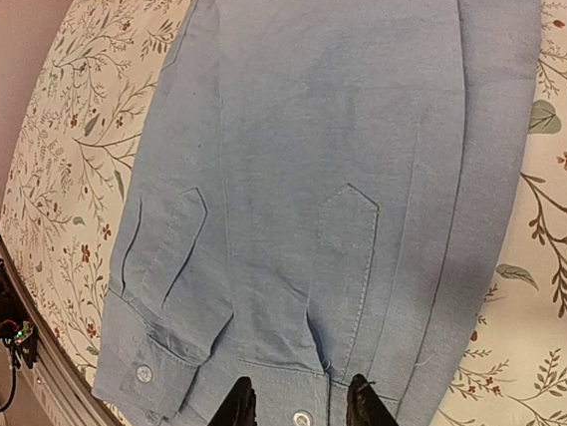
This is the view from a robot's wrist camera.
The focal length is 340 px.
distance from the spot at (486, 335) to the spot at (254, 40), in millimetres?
225 millimetres

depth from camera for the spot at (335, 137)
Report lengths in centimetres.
About 17.9 centimetres.

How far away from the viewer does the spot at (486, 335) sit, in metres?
Looks like 0.139 metres.

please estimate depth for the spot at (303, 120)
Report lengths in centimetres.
Estimated at 18.9 centimetres.

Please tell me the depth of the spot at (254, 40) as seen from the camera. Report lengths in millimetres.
The spot at (254, 40) sits about 210 millimetres away.

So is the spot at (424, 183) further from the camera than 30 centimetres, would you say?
no

